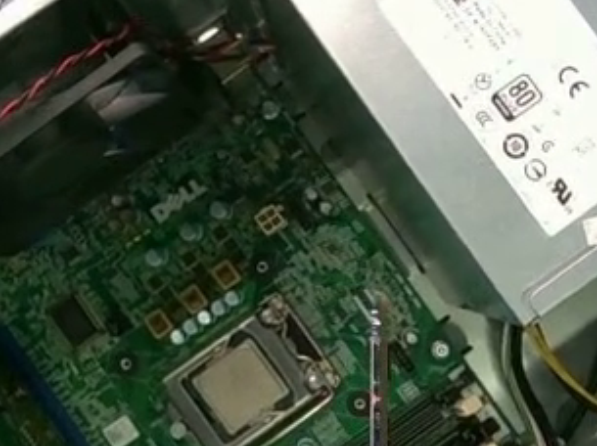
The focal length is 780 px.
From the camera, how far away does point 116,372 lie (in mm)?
348

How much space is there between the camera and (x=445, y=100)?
0.681ft

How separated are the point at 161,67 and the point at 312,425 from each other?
0.589 ft

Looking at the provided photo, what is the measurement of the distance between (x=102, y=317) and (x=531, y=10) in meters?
0.229

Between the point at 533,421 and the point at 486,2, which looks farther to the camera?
the point at 533,421

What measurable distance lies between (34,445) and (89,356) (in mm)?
52

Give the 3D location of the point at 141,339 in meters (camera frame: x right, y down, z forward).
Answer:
(-0.070, 0.052, 0.349)

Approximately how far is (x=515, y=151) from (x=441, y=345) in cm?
15.3

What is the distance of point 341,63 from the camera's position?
0.689ft

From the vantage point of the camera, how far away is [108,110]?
0.254 meters

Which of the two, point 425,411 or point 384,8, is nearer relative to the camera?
point 384,8

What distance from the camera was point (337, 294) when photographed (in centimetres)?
34.6

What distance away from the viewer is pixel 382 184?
0.315m

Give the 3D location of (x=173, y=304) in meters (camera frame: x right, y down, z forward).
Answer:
(-0.056, 0.036, 0.349)

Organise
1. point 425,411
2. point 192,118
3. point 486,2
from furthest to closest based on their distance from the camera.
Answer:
point 425,411 > point 192,118 > point 486,2

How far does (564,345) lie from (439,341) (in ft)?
0.196

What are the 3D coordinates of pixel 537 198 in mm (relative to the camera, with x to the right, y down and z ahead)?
(63, -6, 204)

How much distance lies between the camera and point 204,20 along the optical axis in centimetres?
30.0

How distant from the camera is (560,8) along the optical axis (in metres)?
0.207

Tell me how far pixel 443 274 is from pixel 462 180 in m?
0.111

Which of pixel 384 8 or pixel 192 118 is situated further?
pixel 192 118

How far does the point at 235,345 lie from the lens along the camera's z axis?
340 mm

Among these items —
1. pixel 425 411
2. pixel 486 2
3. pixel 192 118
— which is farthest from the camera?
pixel 425 411
